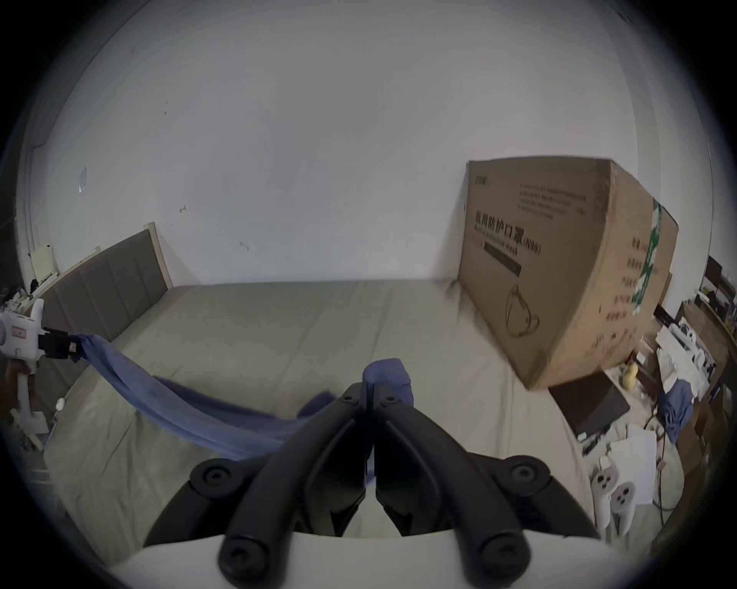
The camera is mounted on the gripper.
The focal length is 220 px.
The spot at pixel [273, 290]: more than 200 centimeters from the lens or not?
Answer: Nope
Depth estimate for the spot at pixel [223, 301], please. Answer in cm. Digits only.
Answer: 75.5
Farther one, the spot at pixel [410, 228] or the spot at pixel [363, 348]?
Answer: spot at pixel [410, 228]
